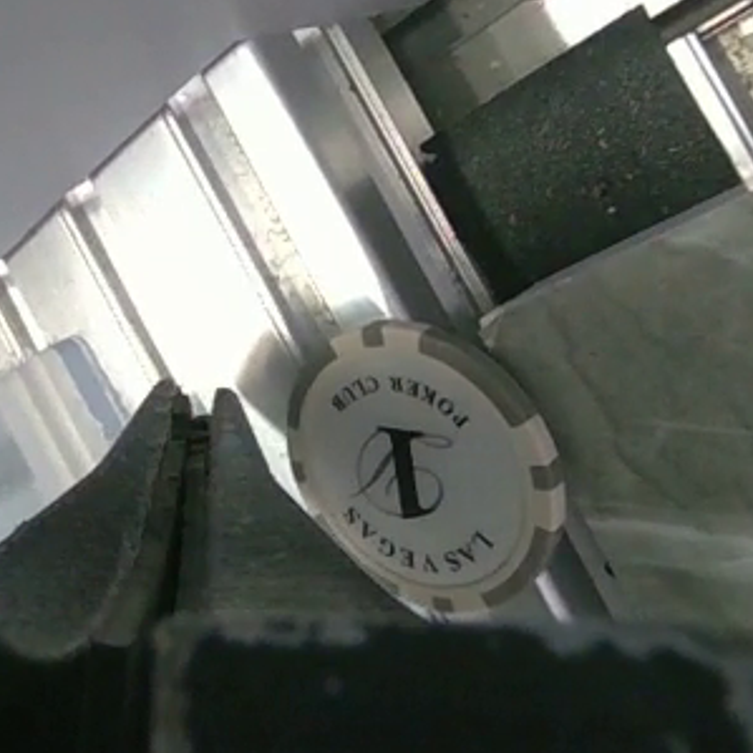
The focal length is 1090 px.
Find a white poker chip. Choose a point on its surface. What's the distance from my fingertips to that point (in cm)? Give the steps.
Where the fingertips would meet: pixel (201, 407), depth ≈ 14.9 cm
White poker chip: pixel (424, 454), depth ≈ 14.3 cm
Forward = object depth - fingertip depth = 14.3 - 14.9 = -0.6 cm
Right of the fingertips ≈ 2.9 cm
Down from the fingertips ≈ 0.6 cm
Total distance = sqrt(forward^2 + right^2 + down^2) = sqrt((-0.6)^2 + 2.9^2 + 0.6^2) = 3.0 cm
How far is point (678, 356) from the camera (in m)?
0.119
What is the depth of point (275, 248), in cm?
15.0
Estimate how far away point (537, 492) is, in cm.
13.3
